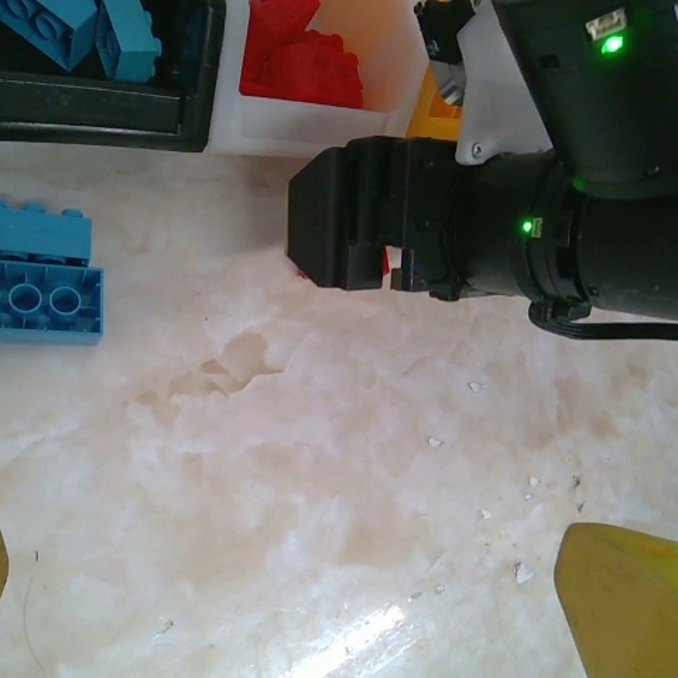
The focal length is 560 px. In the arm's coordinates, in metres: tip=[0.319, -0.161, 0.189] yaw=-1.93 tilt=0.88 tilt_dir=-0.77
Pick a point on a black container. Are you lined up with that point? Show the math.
Black container: at (68, 113)
Where the gripper would land if it went straight down: (107, 536)
Offset right in the image ≈ -0.042 m
Offset up in the image ≈ 0.178 m
Image right, in the arm's axes = (cos(yaw), sin(yaw)) = (cos(-1.93), sin(-1.93)) = (-0.352, -0.936)
Image up, in the arm's axes = (-sin(yaw), cos(yaw)) = (0.936, -0.352)
Move = offset right × image right + offset up × image up = -0.042 × (-0.352, -0.936) + 0.178 × (0.936, -0.352) = (0.181, -0.023) m
New position = tip + move = (0.319, -0.161) + (0.181, -0.023) = (0.500, -0.184) m
Distance to move = √(0.181² + (-0.023)²) = 0.182 m
Lined up (within 0.02 m)? 0.182 ≥ 0.02, so no
